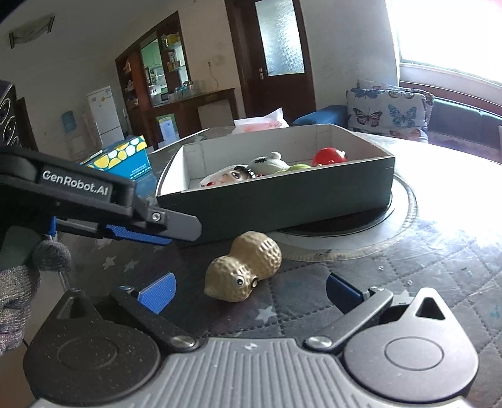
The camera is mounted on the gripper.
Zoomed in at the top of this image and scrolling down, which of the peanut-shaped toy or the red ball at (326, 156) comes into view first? the red ball
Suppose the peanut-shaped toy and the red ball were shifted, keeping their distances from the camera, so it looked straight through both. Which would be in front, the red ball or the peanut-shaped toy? the peanut-shaped toy
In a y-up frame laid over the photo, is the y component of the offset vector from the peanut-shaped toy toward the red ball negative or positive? positive
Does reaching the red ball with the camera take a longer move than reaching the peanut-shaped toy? yes
